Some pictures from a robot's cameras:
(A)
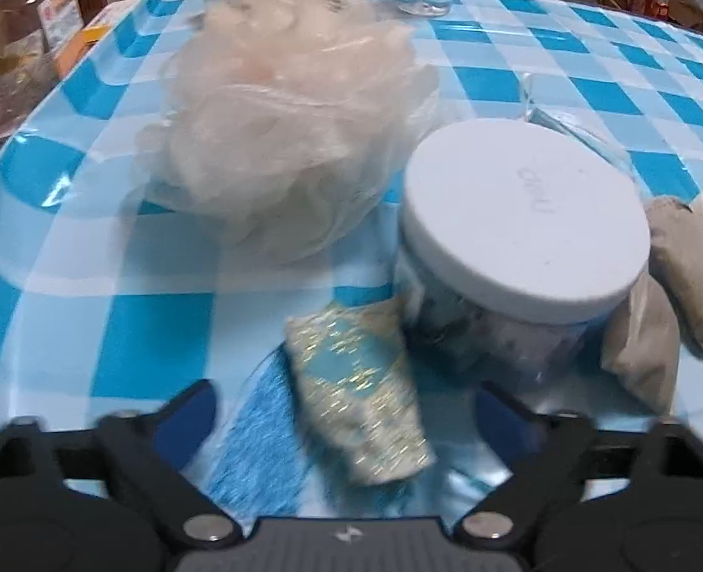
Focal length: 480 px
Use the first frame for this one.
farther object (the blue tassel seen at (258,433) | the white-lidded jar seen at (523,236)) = The blue tassel
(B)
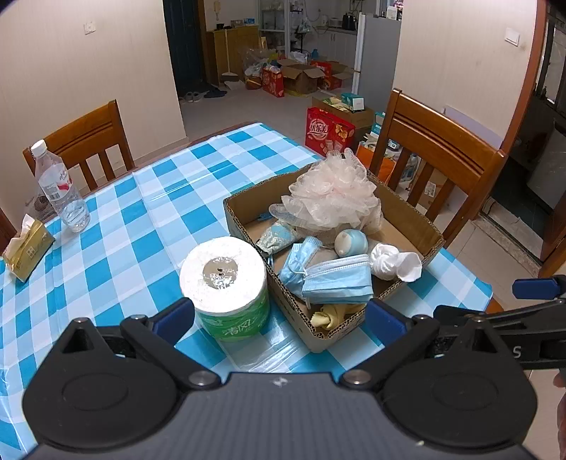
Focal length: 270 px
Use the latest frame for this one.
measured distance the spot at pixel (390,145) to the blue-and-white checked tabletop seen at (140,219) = 60.1 in
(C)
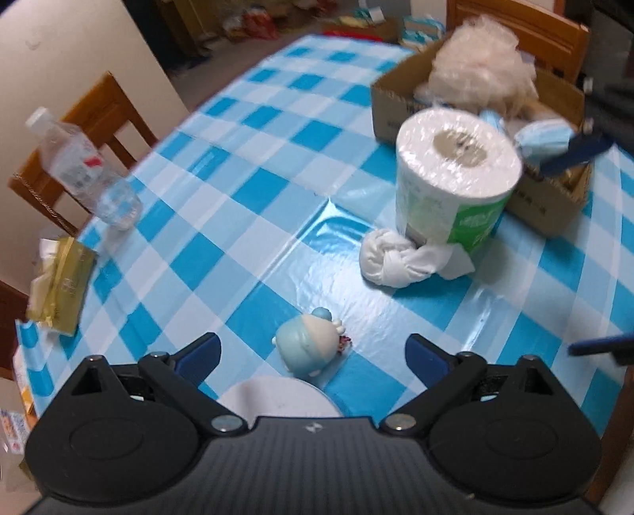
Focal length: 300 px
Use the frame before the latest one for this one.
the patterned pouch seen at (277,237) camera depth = 15.1 in
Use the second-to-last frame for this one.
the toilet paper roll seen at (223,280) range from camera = 10.8 in
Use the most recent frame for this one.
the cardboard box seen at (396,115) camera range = 10.8 in
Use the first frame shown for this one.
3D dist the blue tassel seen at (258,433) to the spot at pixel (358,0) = 7.2 in
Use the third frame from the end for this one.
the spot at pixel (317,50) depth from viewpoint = 6.6 in
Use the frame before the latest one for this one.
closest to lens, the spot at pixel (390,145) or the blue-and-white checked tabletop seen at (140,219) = The blue-and-white checked tabletop seen at (140,219)
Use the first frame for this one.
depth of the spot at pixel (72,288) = 8.5 in
